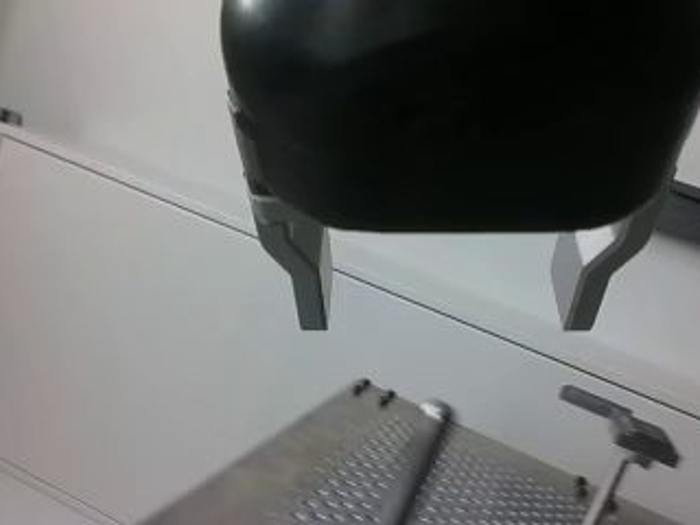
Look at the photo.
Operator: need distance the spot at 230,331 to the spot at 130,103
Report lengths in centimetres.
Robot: 68
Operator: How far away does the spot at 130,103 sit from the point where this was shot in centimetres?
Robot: 162
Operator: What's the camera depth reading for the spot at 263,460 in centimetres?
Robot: 48
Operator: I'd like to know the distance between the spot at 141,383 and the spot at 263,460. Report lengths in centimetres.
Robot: 95
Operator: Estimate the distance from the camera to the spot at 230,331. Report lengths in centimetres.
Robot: 128
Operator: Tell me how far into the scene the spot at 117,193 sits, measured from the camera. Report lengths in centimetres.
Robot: 135
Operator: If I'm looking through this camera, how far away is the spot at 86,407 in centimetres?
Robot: 140
